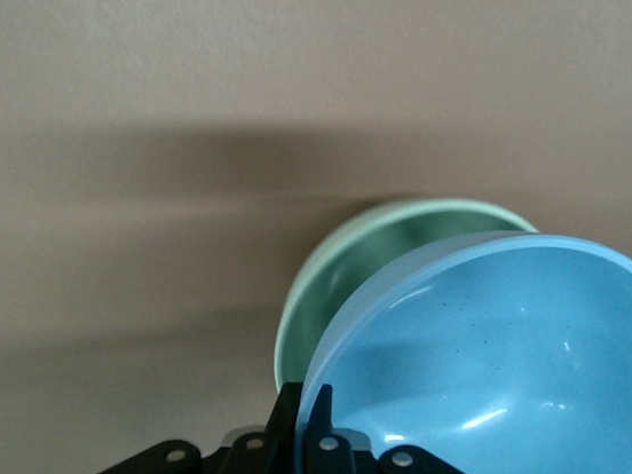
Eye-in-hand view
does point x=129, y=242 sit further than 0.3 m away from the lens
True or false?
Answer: False.
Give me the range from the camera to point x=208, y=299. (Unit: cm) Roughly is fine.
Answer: From the lens, point x=208, y=299 is about 22 cm away.
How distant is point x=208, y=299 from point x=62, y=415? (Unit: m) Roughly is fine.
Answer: The real-world distance between point x=62, y=415 and point x=208, y=299 is approximately 0.10 m.
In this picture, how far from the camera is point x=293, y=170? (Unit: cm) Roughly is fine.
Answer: Point x=293, y=170 is at a depth of 20 cm.
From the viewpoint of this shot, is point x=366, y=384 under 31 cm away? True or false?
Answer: True.
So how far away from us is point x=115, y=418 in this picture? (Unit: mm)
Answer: From where the picture was taken, point x=115, y=418 is about 230 mm away.
